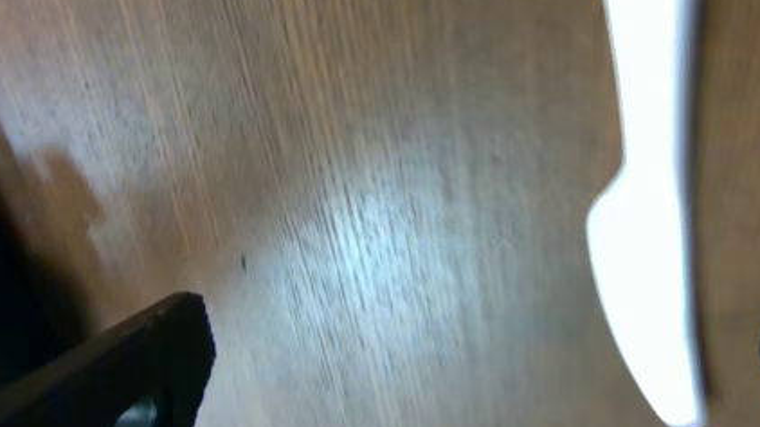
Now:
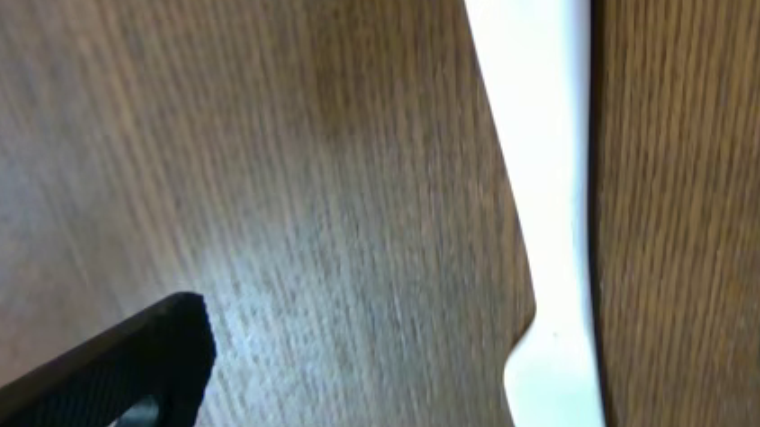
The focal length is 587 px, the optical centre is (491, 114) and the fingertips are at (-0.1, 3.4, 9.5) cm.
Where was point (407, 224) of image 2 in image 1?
[512, 60]
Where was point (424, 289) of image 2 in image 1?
[522, 127]
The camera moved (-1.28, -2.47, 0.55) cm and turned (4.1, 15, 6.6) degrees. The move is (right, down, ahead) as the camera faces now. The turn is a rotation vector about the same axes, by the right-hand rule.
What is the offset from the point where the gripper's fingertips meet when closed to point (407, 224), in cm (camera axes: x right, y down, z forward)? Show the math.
Same point in image 1: (512, 60)
Lens distortion: small
Corrected for the turn = (512, 60) rotated by (-4.1, -15, -6.6) degrees = (352, 108)
Disparity in y = 108 − 224 = -116 px
Pixels from centre = 108 − 114 = -6 px
Depth = (focal length × move down − pixels from centre × move ahead) / disparity = (587 × (-2.47) − (-6) × 0.55) / (-116) = (-1449.89 − (-3.3)) / (-116) = -1446.59 / (-116) = 12.5 cm
Right of the camera = (x − centre x) × depth / focal length = (407 − 491) × 12.5 / 587 = -1.8 cm
Down from the camera = (y − centre y) × depth / focal length = (224 − 114) × 12.5 / 587 = 2.3 cm
From the fingertips = (right, down, depth) − fingertips = (-1.8, 2.3, 12.5) − (-0.1, 3.4, 9.5) = (-1.7, -1.1, 3.0) cm
Between the fingers? no
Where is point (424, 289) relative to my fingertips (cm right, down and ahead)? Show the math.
Same point in image 1: (522, 127)
Lens distortion: small
Corrected for the turn = (522, 127) rotated by (-4.1, -15, -6.6) degrees = (370, 175)
Disparity in y = 175 − 289 = -114 px
Pixels from centre = 175 − 114 = 61 px
Depth = (focal length × move down − pixels from centre × move ahead) / disparity = (587 × (-2.47) − 61 × 0.55) / (-114) = (-1449.89 − 33.55) / (-114) = -1483.44 / (-114) = 13.0 cm
Right of the camera = (x − centre x) × depth / focal length = (424 − 491) × 13.0 / 587 = -1.5 cm
Down from the camera = (y − centre y) × depth / focal length = (289 − 114) × 13.0 / 587 = 3.9 cm
From the fingertips = (right, down, depth) − fingertips = (-1.5, 3.9, 13.0) − (-0.1, 3.4, 9.5) = (-1.4, 0.5, 3.5) cm
Between the fingers? no
